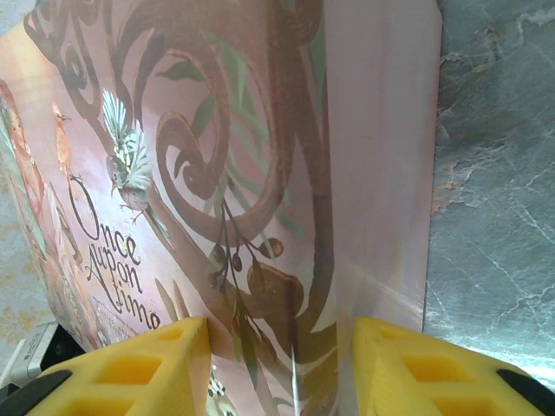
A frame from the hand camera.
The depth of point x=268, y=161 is 6.3 cm.
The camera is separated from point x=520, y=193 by 10.6 cm.
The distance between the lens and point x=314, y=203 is 6.8 cm.
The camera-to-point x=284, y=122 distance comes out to 6.1 cm.
